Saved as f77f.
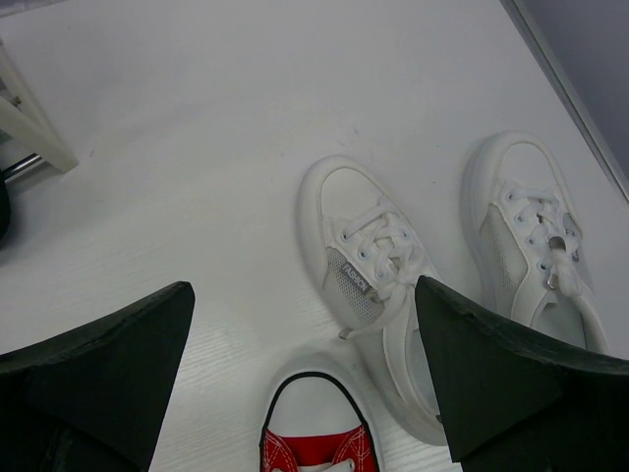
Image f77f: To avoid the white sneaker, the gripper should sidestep left.
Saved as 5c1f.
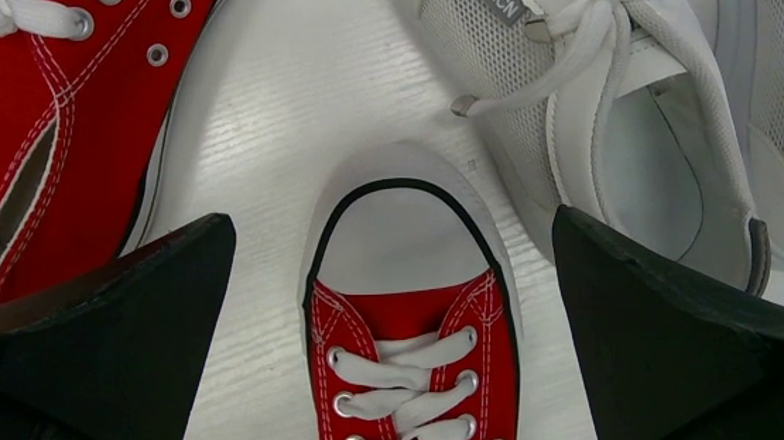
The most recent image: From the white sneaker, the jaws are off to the left as seen in the photo.
